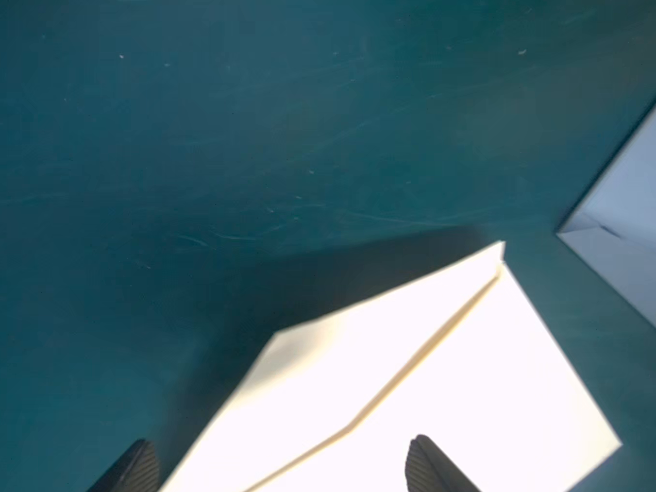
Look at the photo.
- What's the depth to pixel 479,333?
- around 7 in
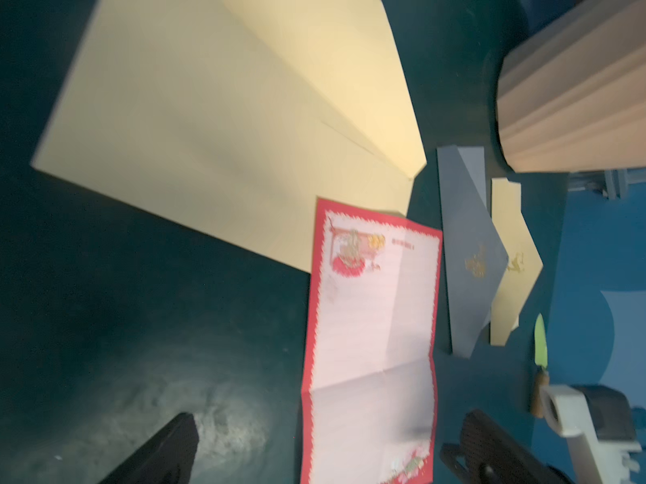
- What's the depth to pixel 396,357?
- around 9 in
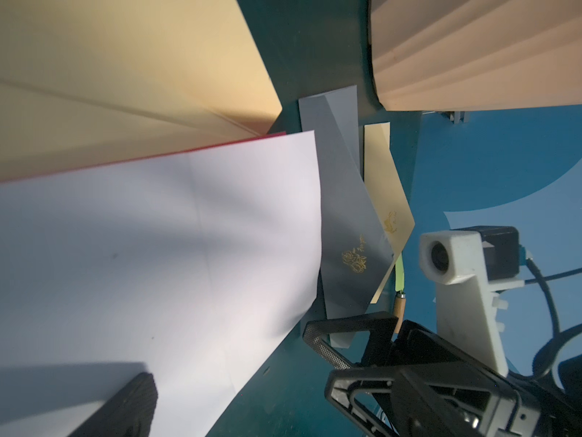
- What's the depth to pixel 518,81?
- around 9 in
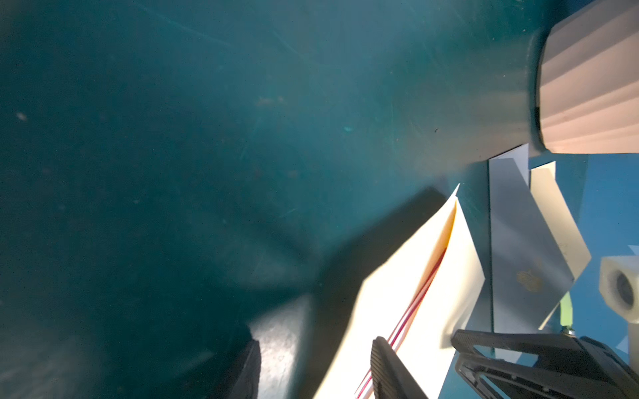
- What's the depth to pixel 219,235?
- around 3 in
